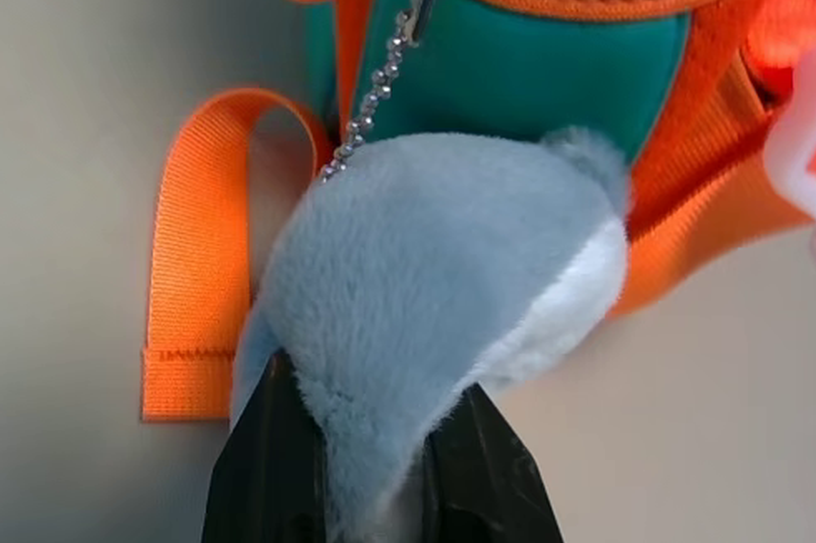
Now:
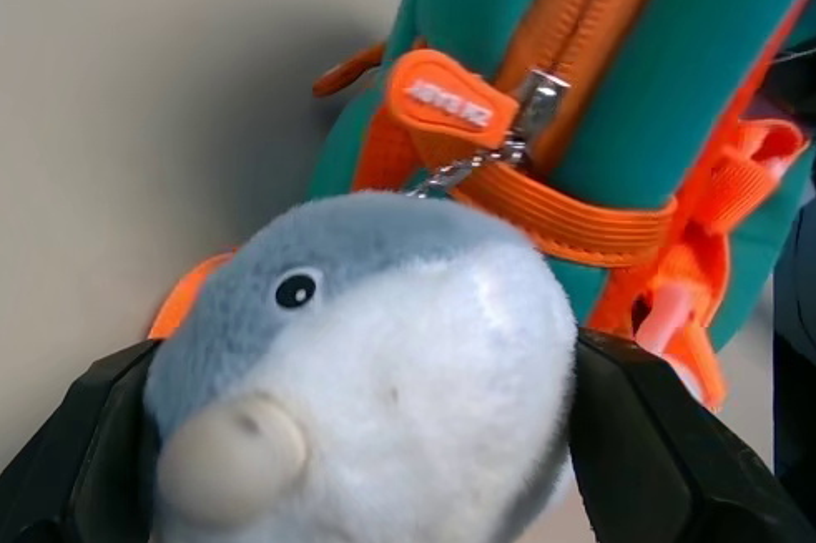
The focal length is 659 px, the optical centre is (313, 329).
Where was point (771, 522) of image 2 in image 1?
on the gripper
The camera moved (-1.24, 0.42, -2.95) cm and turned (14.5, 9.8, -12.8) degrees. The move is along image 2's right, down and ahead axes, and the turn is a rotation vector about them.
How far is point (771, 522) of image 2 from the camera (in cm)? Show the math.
Match in image 1: it moves with the camera, so can't triangulate
Depth by eye ≈ 7.0 cm
